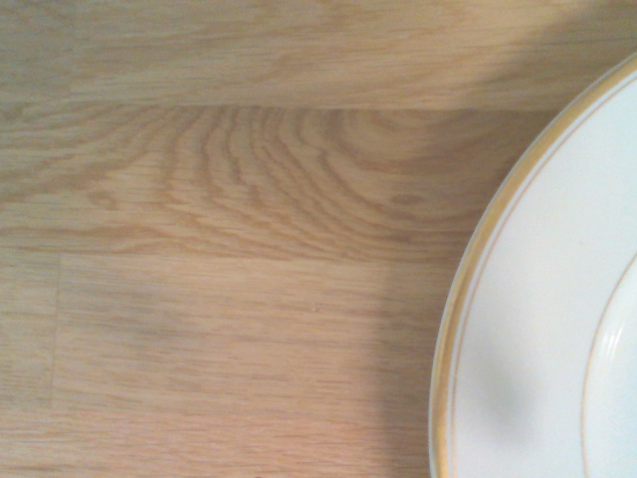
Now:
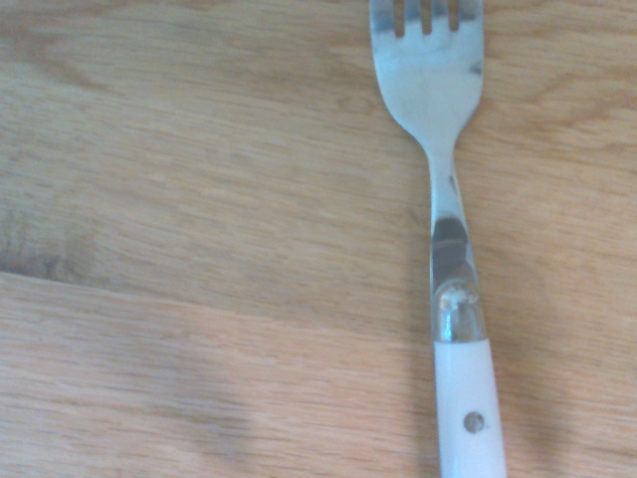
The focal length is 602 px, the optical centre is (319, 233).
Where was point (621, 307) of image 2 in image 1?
[23, 352]
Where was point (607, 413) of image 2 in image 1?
[22, 438]
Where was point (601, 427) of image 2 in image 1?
[19, 450]
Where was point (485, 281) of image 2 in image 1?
out of view
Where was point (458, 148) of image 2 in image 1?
out of view
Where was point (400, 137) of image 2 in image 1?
out of view
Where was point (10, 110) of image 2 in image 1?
out of view
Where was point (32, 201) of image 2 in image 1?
out of view
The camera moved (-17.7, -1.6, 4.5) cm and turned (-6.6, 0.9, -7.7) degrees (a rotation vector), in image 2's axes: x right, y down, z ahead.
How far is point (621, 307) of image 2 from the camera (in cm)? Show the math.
Same point in image 1: (23, 352)
Lens distortion: small
With the camera's turn undone = (23, 352) rotated by (6.6, -0.9, 7.7) degrees = (6, 241)
Shift in x = 6 - 621 = -615 px
Pixels from centre = 6 - 319 = -313 px
Depth = (focal length * move right - pixels from centre * move ahead) / shift = (602 * (-17.7) - (-313) * 4.5) / (-615) = (-10655.4 - (-1408.5)) / (-615) = -9246.9 / (-615) = 15.0 cm
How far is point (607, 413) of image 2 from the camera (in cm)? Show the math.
Same point in image 1: (22, 438)
Lens distortion: small
With the camera's turn undone = (22, 438) rotated by (6.6, -0.9, 7.7) degrees = (-1, 324)
Shift in x = -1 - 607 = -608 px
Pixels from centre = -1 - 319 = -320 px
Depth = (focal length * move right - pixels from centre * move ahead) / shift = (602 * (-17.7) - (-320) * 4.5) / (-608) = (-10655.4 - (-1440)) / (-608) = -9215.4 / (-608) = 15.2 cm
